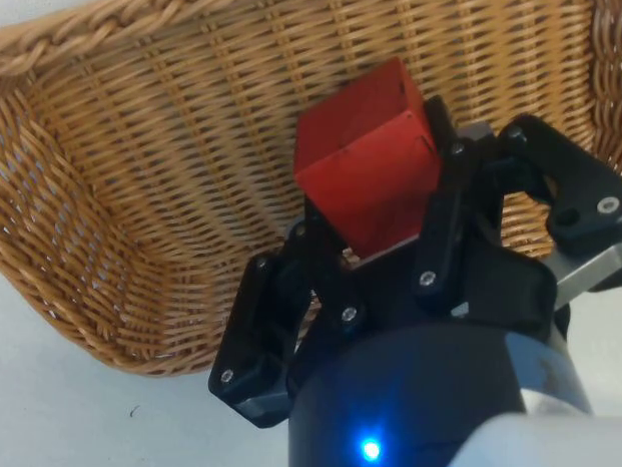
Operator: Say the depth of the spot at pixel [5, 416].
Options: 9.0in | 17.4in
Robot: 17.4in
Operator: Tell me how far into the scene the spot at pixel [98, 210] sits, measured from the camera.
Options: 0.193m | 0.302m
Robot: 0.302m
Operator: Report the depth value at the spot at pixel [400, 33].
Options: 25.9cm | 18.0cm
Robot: 25.9cm
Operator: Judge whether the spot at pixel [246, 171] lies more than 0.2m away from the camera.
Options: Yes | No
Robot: Yes
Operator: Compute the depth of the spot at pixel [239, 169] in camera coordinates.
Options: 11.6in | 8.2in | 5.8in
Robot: 11.6in
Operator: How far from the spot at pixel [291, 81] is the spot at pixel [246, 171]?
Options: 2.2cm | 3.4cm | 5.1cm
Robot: 5.1cm
